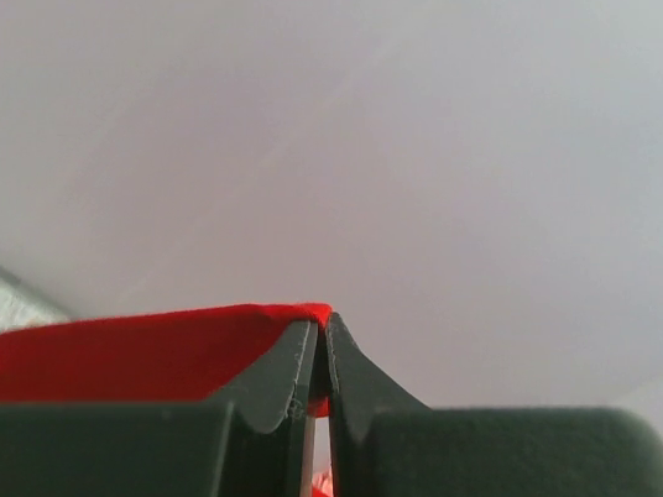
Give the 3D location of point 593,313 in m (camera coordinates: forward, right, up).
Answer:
(0.888, 0.480, -0.119)

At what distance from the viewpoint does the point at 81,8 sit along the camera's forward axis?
58.1 centimetres

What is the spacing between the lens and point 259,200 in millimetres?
739

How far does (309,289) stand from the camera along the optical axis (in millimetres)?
823

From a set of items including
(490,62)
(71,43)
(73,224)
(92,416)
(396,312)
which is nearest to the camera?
(92,416)

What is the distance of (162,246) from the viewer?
768 mm

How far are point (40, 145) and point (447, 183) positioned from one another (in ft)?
1.93

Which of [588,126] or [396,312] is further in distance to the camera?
[396,312]

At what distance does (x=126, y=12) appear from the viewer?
590mm

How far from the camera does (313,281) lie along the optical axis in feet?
2.67

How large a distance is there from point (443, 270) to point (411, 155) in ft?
0.69

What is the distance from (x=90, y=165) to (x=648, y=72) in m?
0.80

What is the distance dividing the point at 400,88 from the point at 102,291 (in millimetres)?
577

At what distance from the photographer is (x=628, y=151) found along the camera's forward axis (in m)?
0.74

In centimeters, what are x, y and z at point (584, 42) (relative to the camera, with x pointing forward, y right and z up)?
(65.7, 33.9, 27.6)

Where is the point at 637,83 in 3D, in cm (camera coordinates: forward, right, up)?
(68.8, 43.1, 23.2)

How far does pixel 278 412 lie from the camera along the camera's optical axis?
7.2 cm

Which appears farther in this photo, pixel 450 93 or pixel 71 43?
pixel 450 93

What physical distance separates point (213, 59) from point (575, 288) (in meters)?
0.70

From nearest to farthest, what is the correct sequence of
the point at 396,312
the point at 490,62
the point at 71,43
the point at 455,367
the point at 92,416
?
1. the point at 92,416
2. the point at 71,43
3. the point at 490,62
4. the point at 396,312
5. the point at 455,367

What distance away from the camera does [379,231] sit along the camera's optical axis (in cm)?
77.7

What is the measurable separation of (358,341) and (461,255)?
24.2 cm
